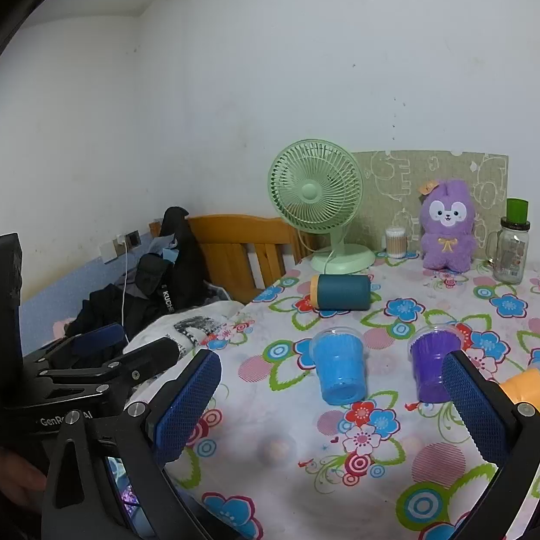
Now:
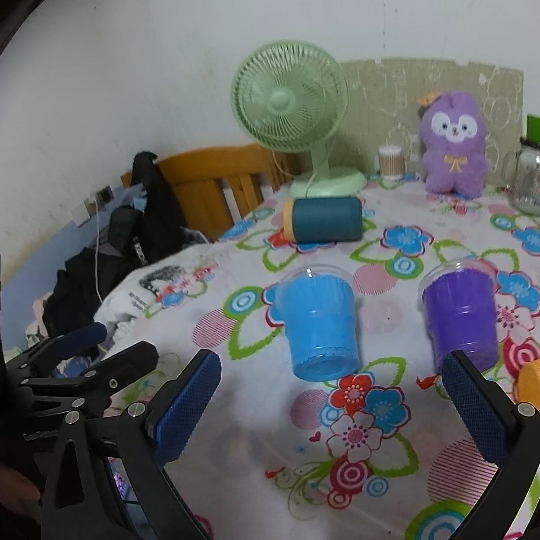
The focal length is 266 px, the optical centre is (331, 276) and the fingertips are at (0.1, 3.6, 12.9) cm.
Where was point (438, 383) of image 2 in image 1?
[420, 407]
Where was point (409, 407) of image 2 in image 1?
[399, 422]
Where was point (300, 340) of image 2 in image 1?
[328, 374]
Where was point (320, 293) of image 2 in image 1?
[341, 344]
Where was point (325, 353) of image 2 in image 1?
[345, 381]
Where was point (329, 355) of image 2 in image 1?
[347, 383]
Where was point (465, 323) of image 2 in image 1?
[436, 365]
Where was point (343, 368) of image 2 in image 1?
[354, 395]
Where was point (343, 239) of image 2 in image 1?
[355, 308]
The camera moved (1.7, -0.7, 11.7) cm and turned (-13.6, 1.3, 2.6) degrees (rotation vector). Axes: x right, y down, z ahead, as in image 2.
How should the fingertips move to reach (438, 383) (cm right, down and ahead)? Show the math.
Same point in image 1: (420, 407)
Lens distortion: too large to triangulate
Depth by eye ≈ 19.9 cm
Right of the camera ≈ 9.1 cm
Down from the camera ≈ 9.1 cm
From the fingertips = (right, down, depth) - fingertips = (9.1, 9.1, 19.9) - (0.1, 3.6, 12.9) = (9.0, 5.5, 7.0) cm
Is that point where the fingertips would close? no
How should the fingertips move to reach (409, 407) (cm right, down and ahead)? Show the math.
Same point in image 1: (399, 422)
Lens distortion: too large to triangulate
Depth by eye ≈ 18.8 cm
Right of the camera ≈ 6.3 cm
Down from the camera ≈ 10.6 cm
From the fingertips = (right, down, depth) - fingertips = (6.3, 10.6, 18.8) - (0.1, 3.6, 12.9) = (6.2, 7.0, 5.9) cm
Is that point where the fingertips would close? no
